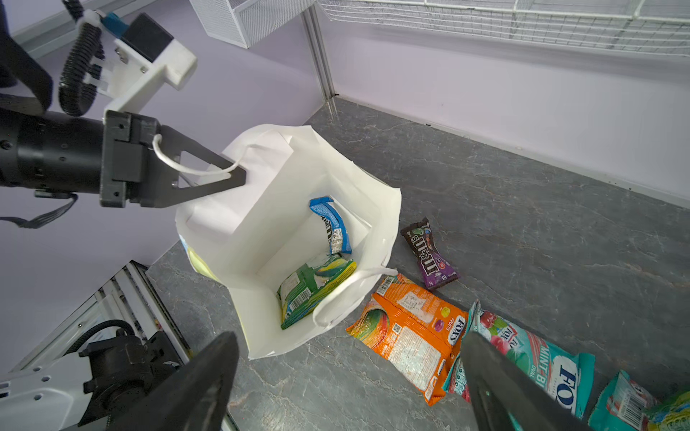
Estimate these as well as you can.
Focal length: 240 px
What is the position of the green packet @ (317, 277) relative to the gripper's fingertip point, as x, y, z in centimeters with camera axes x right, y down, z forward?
(-4.7, 4.9, 28.5)

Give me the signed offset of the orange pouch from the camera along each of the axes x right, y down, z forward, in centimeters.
(9.7, 16.6, 36.7)

